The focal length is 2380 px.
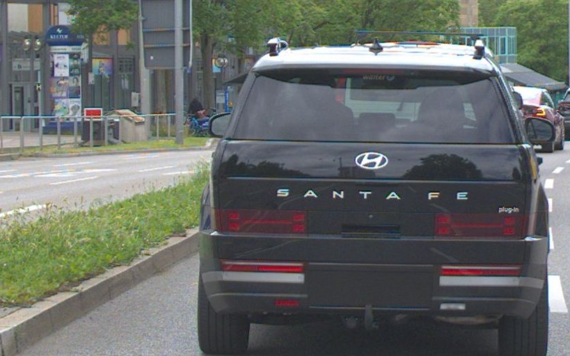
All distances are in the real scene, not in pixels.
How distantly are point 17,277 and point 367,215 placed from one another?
160 inches

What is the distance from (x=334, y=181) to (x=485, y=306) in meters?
0.95

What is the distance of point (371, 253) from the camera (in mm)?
11473

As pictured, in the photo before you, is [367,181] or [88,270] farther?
[88,270]

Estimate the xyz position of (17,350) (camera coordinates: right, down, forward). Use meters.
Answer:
(-1.42, 0.91, 12.70)

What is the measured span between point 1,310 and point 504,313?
12.0ft

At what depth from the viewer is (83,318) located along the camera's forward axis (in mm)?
14486

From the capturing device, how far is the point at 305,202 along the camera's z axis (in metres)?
11.7

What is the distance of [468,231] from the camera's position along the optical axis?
11.6m

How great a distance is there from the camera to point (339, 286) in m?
11.7

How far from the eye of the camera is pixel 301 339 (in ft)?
41.1

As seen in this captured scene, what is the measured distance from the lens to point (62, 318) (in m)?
13.9

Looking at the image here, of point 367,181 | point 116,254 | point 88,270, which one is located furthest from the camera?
point 116,254

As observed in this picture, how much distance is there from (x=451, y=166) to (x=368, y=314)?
0.82 m

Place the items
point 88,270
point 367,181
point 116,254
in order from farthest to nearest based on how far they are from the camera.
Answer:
point 116,254
point 88,270
point 367,181

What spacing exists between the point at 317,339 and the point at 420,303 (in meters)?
0.97

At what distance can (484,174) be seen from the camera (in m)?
11.6

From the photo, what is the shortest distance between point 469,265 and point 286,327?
95 centimetres

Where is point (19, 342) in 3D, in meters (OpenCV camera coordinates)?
(-1.41, 0.87, 12.74)

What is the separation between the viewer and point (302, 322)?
460 inches

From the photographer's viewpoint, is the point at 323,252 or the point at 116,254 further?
the point at 116,254

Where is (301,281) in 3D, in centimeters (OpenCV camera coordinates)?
(8, 50, 1167)
